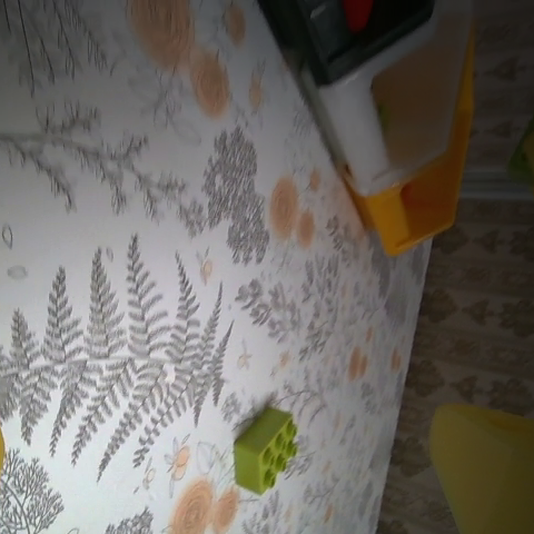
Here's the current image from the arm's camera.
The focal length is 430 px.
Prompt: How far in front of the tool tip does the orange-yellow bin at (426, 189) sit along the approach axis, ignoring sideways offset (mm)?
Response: 355 mm.

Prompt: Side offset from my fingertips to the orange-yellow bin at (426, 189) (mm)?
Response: Right by 217 mm.

